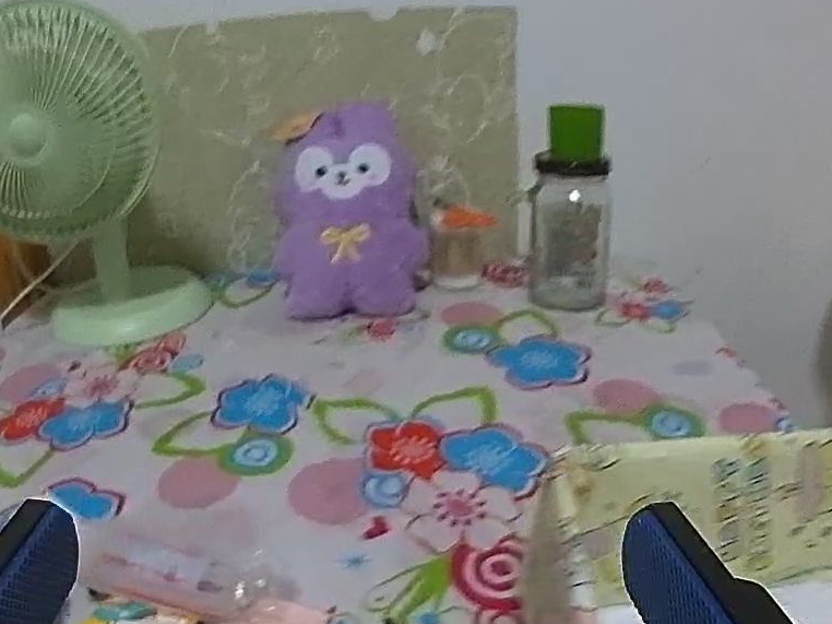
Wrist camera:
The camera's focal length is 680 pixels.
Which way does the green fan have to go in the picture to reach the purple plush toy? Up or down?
down
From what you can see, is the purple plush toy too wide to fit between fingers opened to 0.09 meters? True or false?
true
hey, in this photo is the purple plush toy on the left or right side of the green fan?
right
